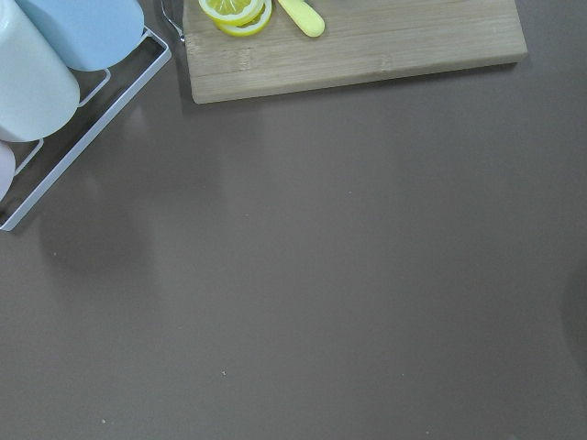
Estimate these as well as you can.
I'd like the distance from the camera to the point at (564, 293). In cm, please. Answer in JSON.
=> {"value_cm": 40.0}
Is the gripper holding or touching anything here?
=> No, nothing is visibly held or touched.
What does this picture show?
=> It shows a bare stretch of dark countertop or tabletop with a wooden board of lemon slices and a rack of pastel cups or mugs along its edges.
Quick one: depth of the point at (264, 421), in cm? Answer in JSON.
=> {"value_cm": 37.3}
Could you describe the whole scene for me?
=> A dark, mostly empty surface is seen from above, with a wooden cutting board at the top edge holding lemon slices and part of something with a yellow-green handle. In the upper left corner, pale blue and white cups or mugs sit on a light-coloured rack.
